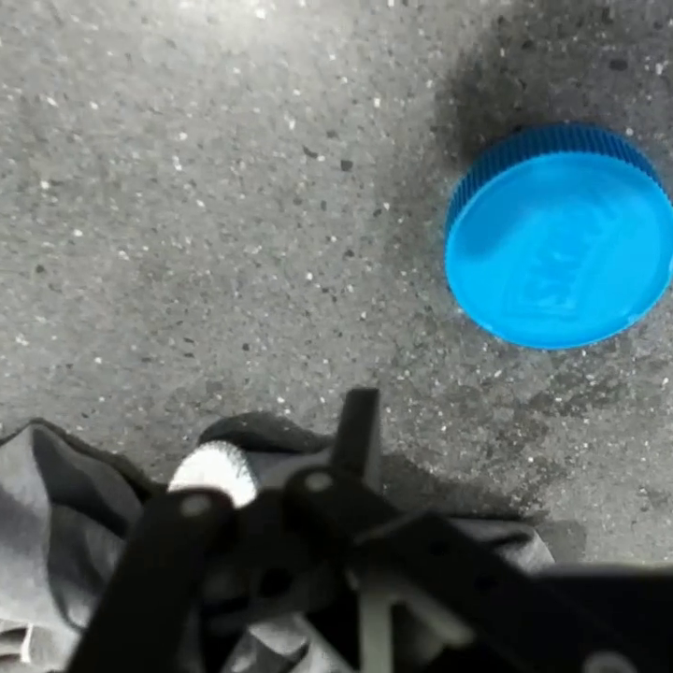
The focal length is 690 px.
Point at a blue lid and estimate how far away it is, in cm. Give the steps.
Pixel: (564, 247)
Edge pixels: (562, 122), (562, 348)
Size in pixels = 348 - 122 = 226 px
Actual size: about 7.4 cm
Distance from the camera = focal length * actual size / size in pixels = 690 * 7.4 / 226 = 22.6 cm
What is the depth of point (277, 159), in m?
0.211
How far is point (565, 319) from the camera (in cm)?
22.6
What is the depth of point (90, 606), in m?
0.275
